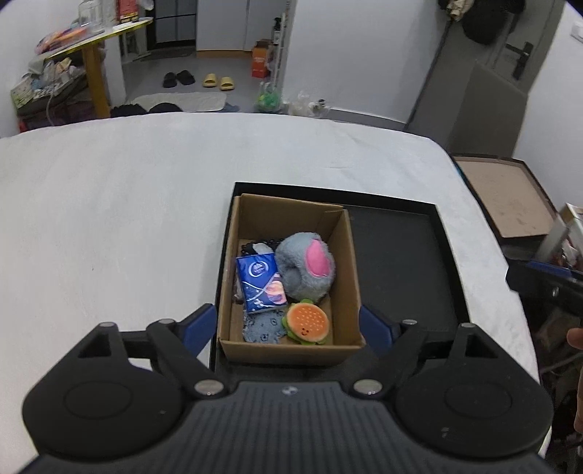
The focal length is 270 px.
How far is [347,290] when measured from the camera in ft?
0.984

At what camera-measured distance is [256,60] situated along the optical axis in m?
1.647

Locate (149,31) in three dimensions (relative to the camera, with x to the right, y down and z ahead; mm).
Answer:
(-1436, -2162, 1916)

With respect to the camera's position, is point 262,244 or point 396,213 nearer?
point 262,244

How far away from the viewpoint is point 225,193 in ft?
1.505

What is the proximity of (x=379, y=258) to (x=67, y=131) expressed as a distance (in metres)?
0.845

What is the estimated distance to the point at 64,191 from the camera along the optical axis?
41.2 cm

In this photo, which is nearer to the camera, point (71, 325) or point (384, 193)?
point (71, 325)

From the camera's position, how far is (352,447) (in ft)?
0.127

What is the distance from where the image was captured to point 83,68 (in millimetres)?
875

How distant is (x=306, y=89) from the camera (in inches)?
53.14

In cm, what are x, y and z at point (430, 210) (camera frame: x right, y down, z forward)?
(27.2, -5.7, 47.0)

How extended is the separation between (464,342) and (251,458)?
2.97 inches

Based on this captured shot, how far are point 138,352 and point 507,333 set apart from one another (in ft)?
1.770

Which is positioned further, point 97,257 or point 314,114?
point 314,114

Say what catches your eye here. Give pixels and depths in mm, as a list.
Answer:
- open brown cardboard box (292, 277): 313 mm

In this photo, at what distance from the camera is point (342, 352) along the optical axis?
0.242m

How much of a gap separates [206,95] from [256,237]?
146.8cm
